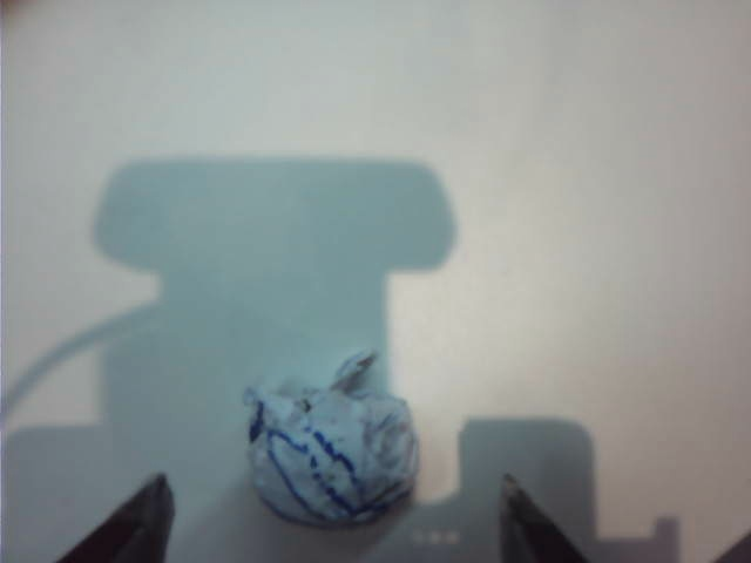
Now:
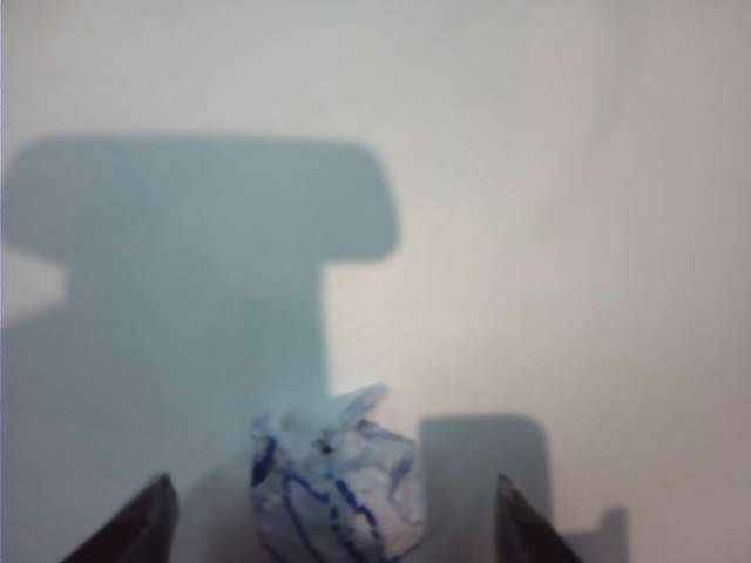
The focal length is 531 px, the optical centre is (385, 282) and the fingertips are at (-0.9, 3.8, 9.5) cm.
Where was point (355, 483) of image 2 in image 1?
[331, 433]
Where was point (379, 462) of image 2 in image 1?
[362, 417]
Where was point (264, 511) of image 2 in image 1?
[257, 467]
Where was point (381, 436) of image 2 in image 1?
[370, 397]
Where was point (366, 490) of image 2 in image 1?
[342, 439]
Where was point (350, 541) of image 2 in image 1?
[331, 487]
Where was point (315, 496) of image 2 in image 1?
[295, 448]
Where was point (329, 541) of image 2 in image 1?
[312, 488]
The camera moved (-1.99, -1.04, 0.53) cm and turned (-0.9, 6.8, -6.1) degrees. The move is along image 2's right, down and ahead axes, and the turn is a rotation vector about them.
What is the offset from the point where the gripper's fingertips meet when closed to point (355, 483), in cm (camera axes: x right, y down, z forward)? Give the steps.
Same point in image 1: (331, 433)
Lens distortion: small
Without the rotation = (331, 433) rotated by (0.9, -6.8, 6.1) degrees = (251, 417)
Shift in x = 251 - 355 = -104 px
Pixels from centre = 251 - 385 = -134 px
Depth = (focal length * move right - pixels from centre * move ahead) / shift = (531 * (-1.99) - (-134) * 0.53) / (-104) = (-1056.69 - (-71.02)) / (-104) = -985.67 / (-104) = 9.5 cm
Right of the camera = (x - centre x) * depth / focal length = (355 - 385) * 9.5 / 531 = -0.5 cm
Down from the camera = (y - centre y) * depth / focal length = (483 - 282) * 9.5 / 531 = 3.6 cm
From the fingertips = (right, down, depth) - fingertips = (-0.5, 3.6, 9.5) - (-0.9, 3.8, 9.5) = (0.4, -0.2, 0.0) cm
Would the fingertips close on that exact spot? yes
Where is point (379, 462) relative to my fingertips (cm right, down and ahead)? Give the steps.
Same point in image 1: (362, 417)
Lens distortion: small
Without the rotation = (362, 417) rotated by (0.9, -6.8, 6.1) degrees = (285, 403)
Shift in x = 285 - 379 = -94 px
Pixels from centre = 285 - 385 = -100 px
Depth = (focal length * move right - pixels from centre * move ahead) / shift = (531 * (-1.99) - (-100) * 0.53) / (-94) = (-1056.69 - (-53)) / (-94) = -1003.69 / (-94) = 10.7 cm
Right of the camera = (x - centre x) * depth / focal length = (379 - 385) * 10.7 / 531 = -0.1 cm
Down from the camera = (y - centre y) * depth / focal length = (462 - 282) * 10.7 / 531 = 3.6 cm
From the fingertips = (right, down, depth) - fingertips = (-0.1, 3.6, 10.7) - (-0.9, 3.8, 9.5) = (0.8, -0.2, 1.2) cm
Would the fingertips close on that exact spot? maybe
